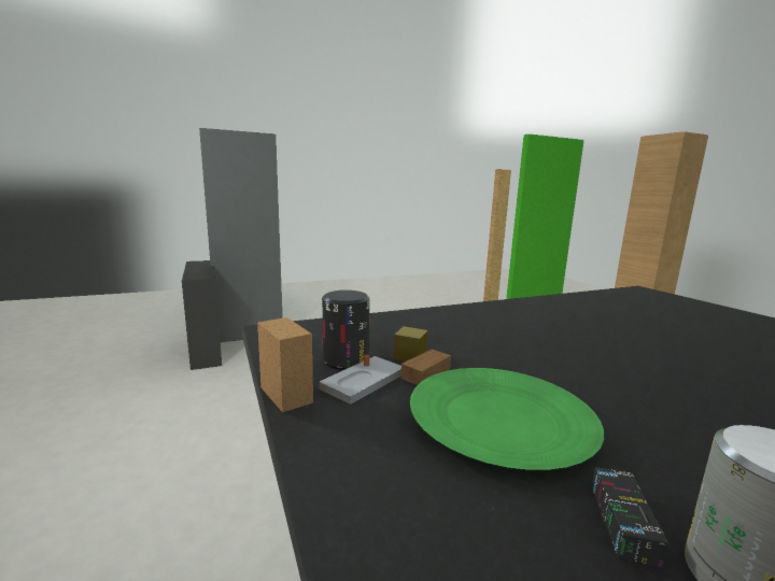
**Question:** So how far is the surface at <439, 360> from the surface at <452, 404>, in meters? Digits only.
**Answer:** 0.092

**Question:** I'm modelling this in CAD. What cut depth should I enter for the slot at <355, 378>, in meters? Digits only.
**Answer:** 0.003

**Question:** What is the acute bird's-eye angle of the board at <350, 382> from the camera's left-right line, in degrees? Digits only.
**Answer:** 51

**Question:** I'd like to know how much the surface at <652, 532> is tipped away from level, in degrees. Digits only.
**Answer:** 0

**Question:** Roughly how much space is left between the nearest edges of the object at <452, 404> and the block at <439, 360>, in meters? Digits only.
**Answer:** 0.010

